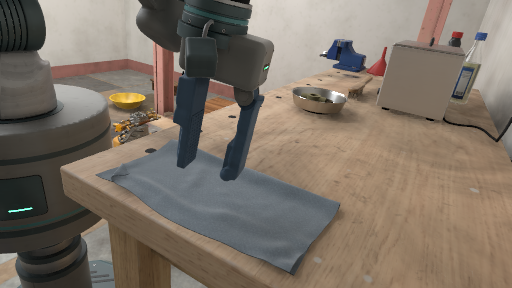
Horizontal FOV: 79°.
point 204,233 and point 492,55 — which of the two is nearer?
point 204,233

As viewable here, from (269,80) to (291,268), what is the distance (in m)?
3.34

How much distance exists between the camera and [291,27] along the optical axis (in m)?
3.22

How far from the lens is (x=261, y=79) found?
0.992ft

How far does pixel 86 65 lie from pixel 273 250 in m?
4.56

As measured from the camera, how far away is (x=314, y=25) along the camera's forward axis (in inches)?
121.69

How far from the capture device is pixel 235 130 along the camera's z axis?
25.13 inches

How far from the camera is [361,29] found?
288.4 cm

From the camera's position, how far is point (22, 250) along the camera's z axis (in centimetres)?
62.4

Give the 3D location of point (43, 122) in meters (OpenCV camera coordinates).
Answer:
(-0.406, -0.041, 0.589)

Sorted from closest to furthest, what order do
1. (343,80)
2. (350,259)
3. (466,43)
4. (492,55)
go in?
(350,259), (343,80), (492,55), (466,43)

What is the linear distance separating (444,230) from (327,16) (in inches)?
116.63

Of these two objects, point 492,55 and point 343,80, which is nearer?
point 343,80

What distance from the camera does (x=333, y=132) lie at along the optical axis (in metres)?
0.69

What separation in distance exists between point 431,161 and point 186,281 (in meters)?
1.12

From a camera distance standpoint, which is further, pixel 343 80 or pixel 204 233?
pixel 343 80

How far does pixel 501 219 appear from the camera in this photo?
1.460 ft

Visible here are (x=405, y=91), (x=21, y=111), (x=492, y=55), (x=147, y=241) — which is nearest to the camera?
(x=147, y=241)

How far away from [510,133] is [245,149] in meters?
0.78

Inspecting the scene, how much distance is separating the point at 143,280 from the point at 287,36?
3.12m

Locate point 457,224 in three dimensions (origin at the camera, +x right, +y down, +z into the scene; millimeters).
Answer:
(276, 110, 422)

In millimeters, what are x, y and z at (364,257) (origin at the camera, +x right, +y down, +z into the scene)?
(121, 127, 344)

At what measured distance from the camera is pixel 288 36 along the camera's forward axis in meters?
3.26
